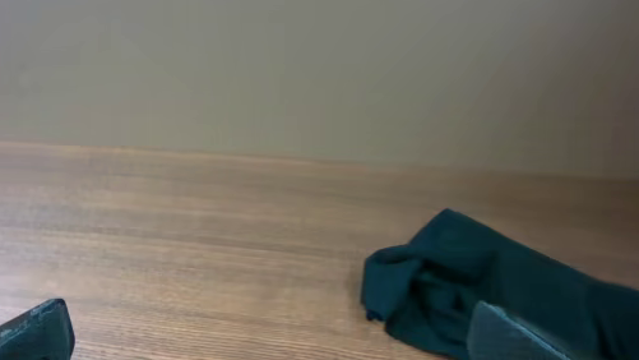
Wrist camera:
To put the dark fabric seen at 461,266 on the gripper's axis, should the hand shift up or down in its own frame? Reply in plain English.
Move down.

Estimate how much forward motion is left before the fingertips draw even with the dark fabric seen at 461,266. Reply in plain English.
20.2 cm from the fingertips.

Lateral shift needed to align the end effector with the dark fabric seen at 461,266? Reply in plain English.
Estimate: 14.6 cm to the right.

